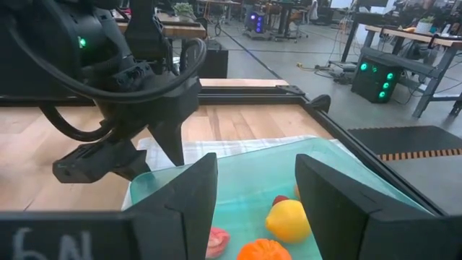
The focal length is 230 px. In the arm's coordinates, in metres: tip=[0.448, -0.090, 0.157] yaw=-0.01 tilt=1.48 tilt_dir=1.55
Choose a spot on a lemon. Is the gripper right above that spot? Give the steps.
Lemon: pixel (289, 218)
Going straight down, the gripper lands: below the image
Gap right in the image ≈ 0.061 m
Gap up in the image ≈ 0.086 m
Image right, in the arm's axes = (cos(yaw), sin(yaw)) = (cos(-0.01), sin(-0.01)) = (1.000, -0.010)
Image up, in the arm's axes = (-sin(yaw), cos(yaw)) = (0.010, 1.000)
Move = gap right × image right + gap up × image up = 0.061 × (1.000, -0.010) + 0.086 × (0.010, 1.000) = (0.062, 0.085) m
Goal = tip + move = (0.448, -0.090) + (0.062, 0.085) = (0.510, -0.005) m
Length of the move = √(0.062² + 0.085²) = 0.105 m
Lined up (within 0.02 m)? 0.105 ≥ 0.02, so no
